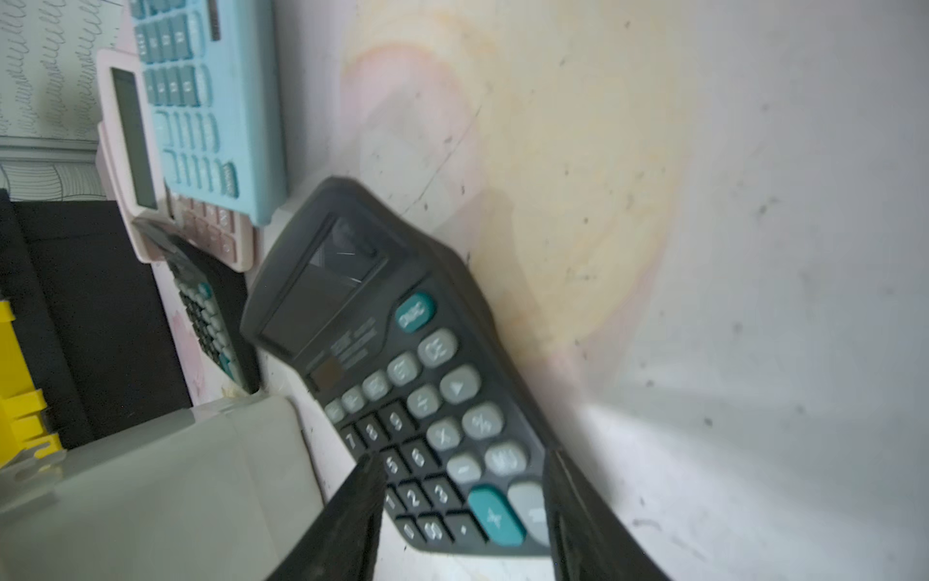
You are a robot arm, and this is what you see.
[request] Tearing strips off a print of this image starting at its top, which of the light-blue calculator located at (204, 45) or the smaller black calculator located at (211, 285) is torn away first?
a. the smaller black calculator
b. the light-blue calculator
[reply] b. the light-blue calculator
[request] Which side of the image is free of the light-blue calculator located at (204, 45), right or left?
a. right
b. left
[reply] a. right
